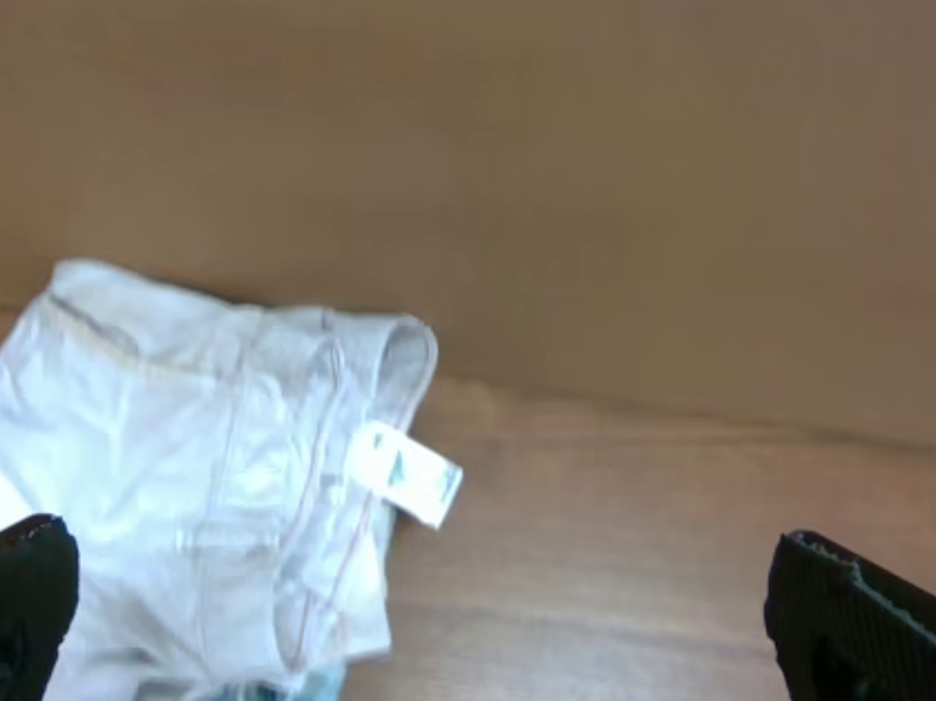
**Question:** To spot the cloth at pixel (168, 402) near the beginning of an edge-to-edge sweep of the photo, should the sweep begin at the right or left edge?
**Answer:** left

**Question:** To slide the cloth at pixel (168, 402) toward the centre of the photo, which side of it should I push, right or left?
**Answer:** left

